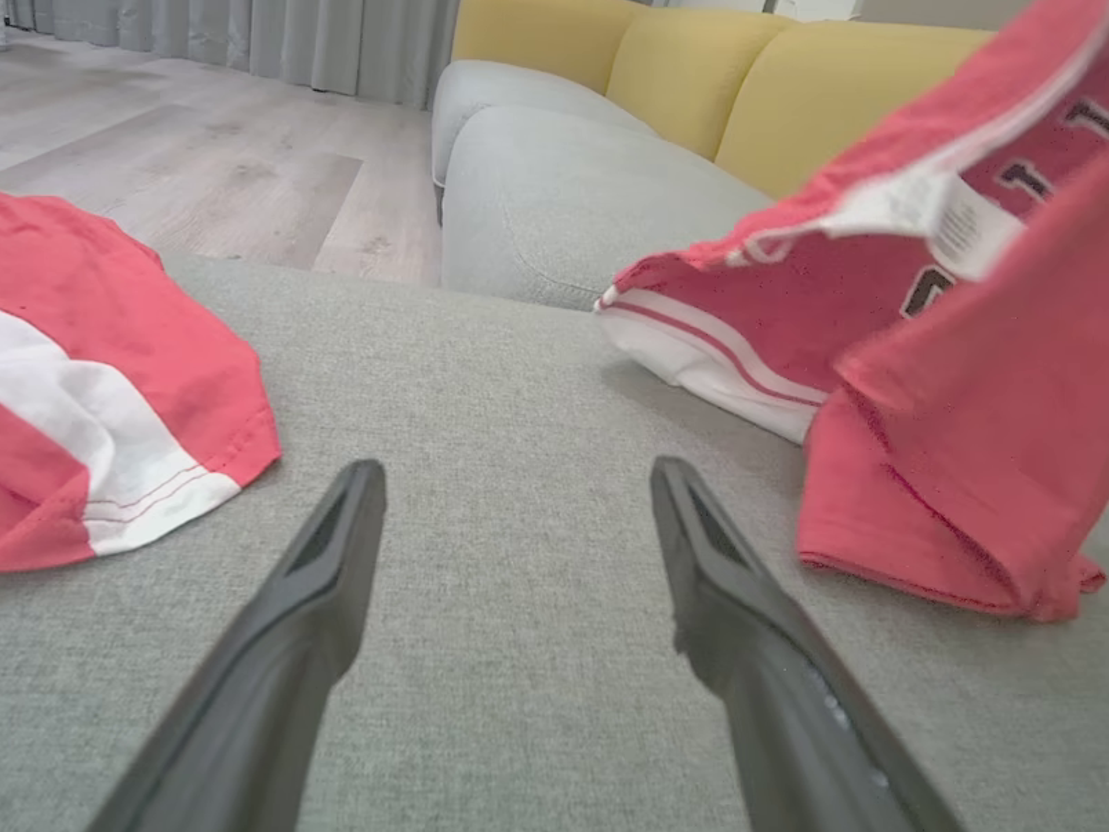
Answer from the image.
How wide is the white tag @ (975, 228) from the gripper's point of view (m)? The breadth of the white tag @ (975, 228) is about 0.024 m.
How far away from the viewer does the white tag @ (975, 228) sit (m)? By my estimate, the white tag @ (975, 228) is 0.219 m from the camera.
